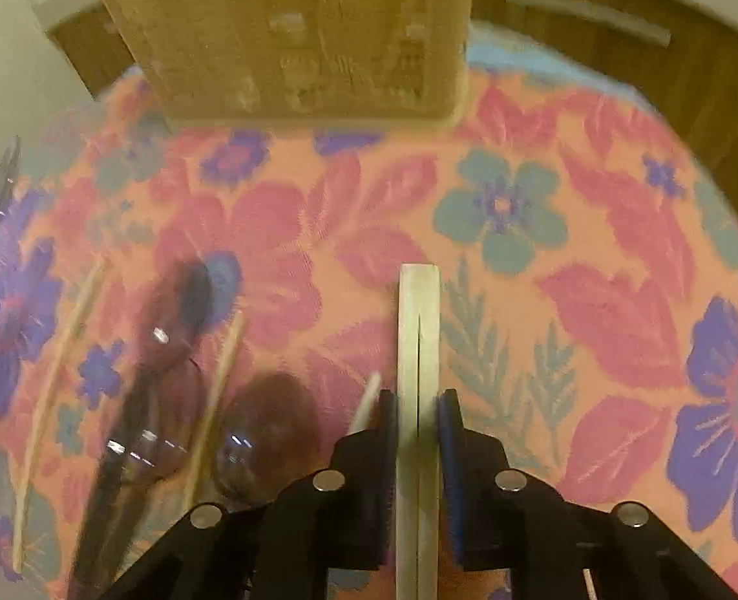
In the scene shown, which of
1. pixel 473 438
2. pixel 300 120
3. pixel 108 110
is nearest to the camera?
pixel 473 438

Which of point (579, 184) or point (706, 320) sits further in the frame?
point (579, 184)

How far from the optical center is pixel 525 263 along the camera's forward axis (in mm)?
153

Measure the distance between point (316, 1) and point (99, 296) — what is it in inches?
6.80

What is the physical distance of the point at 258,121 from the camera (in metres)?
0.200

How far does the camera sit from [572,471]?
0.119 metres

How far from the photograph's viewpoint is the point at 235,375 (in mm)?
149

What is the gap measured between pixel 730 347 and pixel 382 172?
0.185 meters

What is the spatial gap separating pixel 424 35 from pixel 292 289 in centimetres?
11.9

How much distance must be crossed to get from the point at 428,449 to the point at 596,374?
7.1cm

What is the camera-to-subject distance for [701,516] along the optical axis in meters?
0.099

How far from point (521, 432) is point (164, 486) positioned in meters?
0.143

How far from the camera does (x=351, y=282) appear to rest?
0.159 m

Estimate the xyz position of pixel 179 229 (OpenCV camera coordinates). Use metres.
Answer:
(-0.097, -0.035, 0.183)

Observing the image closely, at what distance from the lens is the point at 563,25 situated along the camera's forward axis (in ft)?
0.803

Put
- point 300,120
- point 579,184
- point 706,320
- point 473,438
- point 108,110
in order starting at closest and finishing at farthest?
point 473,438 < point 706,320 < point 579,184 < point 300,120 < point 108,110

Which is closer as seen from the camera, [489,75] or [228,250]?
[228,250]

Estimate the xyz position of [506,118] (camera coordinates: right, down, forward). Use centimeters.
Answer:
(7.1, -9.7, 18.6)

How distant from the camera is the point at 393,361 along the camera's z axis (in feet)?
0.473

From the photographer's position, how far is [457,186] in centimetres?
17.2

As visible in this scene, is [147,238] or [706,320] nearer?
[706,320]

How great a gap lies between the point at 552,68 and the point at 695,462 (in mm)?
234

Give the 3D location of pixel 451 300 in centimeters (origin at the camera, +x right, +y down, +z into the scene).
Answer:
(3.2, 0.0, 15.1)
